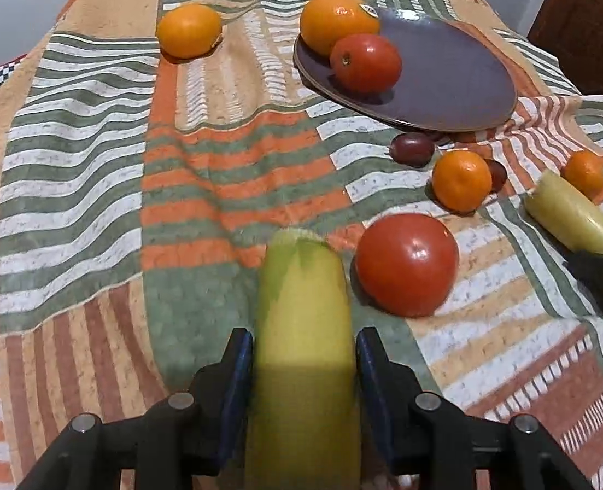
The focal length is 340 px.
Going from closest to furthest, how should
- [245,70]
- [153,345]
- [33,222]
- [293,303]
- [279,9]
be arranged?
[293,303]
[153,345]
[33,222]
[245,70]
[279,9]

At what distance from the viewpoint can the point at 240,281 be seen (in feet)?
0.461

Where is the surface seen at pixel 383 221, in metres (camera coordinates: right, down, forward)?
(0.035, -0.010, 0.139)

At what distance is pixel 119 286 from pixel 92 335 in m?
0.029

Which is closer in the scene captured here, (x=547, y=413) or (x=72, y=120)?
(x=547, y=413)

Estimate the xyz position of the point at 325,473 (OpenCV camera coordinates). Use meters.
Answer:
(0.007, 0.067, 0.082)

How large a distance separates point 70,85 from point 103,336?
0.217 metres

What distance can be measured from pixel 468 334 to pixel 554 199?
10.6 centimetres

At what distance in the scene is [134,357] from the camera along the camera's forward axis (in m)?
0.127

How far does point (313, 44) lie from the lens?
23.7 cm

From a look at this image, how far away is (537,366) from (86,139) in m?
0.306

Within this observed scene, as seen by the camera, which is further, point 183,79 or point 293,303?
point 183,79

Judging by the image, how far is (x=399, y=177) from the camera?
18.8 centimetres

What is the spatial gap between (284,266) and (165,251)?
2.44 inches

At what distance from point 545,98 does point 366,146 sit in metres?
0.203

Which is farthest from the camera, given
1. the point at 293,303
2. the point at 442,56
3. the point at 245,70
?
the point at 442,56

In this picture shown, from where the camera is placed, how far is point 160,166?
174 millimetres

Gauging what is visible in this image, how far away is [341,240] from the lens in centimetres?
17.0

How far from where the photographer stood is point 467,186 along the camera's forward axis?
163 millimetres

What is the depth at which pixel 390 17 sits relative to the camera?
0.281 meters

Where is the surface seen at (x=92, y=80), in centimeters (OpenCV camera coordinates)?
(-17.7, -14.1, 21.9)

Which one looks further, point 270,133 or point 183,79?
point 183,79

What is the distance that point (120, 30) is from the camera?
0.883 ft
